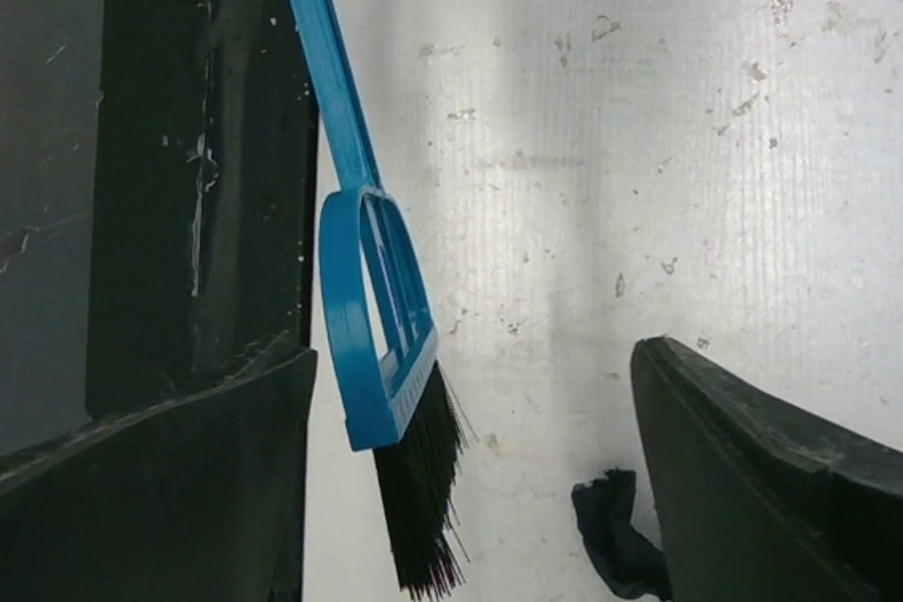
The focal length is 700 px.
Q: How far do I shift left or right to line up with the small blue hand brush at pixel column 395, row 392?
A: left 13 mm
